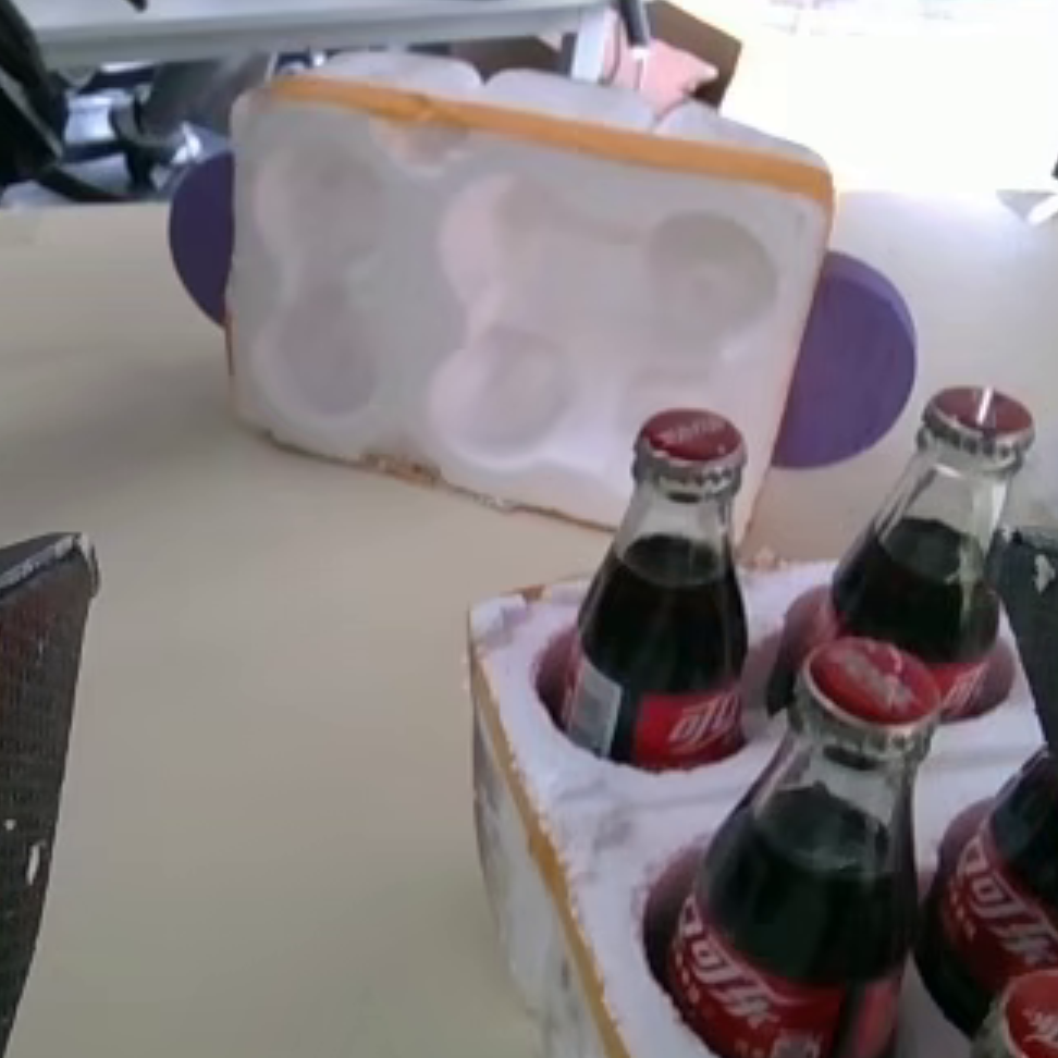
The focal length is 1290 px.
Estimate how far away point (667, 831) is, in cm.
33.5
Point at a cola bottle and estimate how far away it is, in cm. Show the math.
Pixel: (664, 618)
Endpoints: (651, 769), (664, 413)
Size in the image = sqrt((664 - 651)**2 + (769 - 413)**2) = 356 px
True size ~ 10.0 cm
Distance = focal length * true size / size in the image = 1290 * 10.0 / 356 = 36.2 cm
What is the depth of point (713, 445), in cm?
32.9
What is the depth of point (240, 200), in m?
0.57
